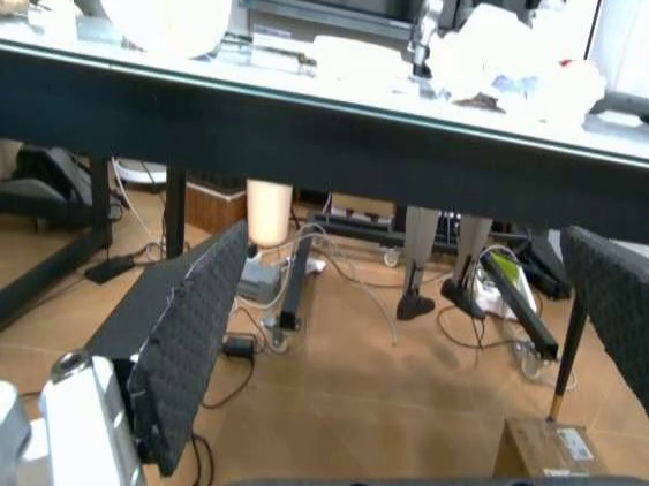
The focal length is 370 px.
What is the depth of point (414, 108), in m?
0.233
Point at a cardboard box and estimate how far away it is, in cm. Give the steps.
Position in the image: (536, 447)
Endpoints: (499, 448), (594, 448)
Size in the image = 594 − 499 = 95 px
True size ≈ 22.5 cm
Depth = focal length × true size ÷ size in the image = 370 × 22.5 ÷ 95 = 87.6 cm
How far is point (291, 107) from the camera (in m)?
0.225
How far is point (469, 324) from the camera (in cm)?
171.8
